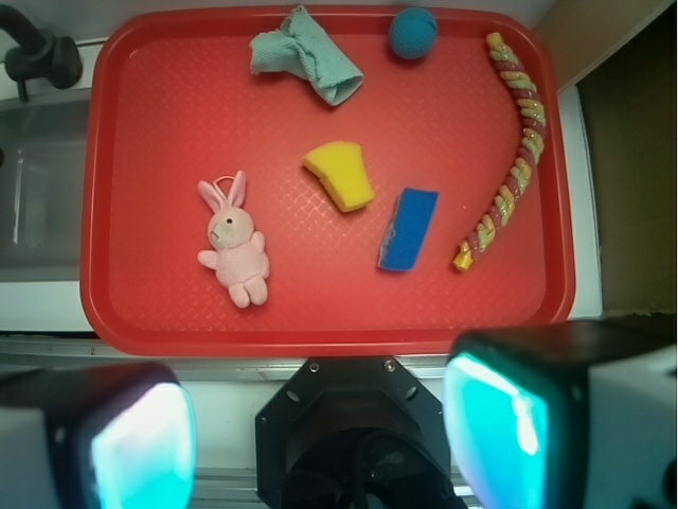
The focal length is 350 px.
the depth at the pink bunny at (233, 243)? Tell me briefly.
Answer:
Somewhere near 257 millimeters.
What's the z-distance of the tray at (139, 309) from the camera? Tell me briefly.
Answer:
The camera is 282 millimeters from the tray at (139, 309).
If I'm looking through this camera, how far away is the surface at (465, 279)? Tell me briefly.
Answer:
Its depth is about 291 millimeters.
